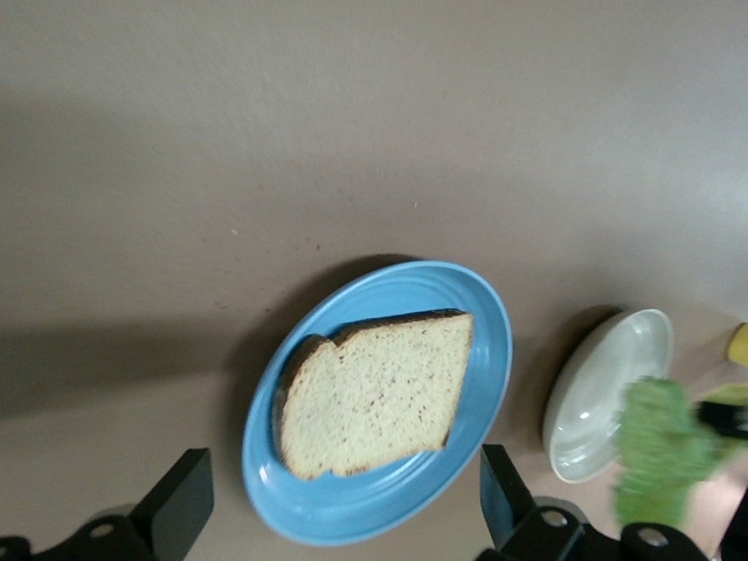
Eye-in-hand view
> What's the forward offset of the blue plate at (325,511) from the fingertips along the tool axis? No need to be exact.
13 cm
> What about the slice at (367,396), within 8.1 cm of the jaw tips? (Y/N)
N
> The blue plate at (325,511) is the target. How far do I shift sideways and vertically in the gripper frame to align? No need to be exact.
2 cm to the left / 10 cm down
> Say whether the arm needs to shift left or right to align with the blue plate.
left
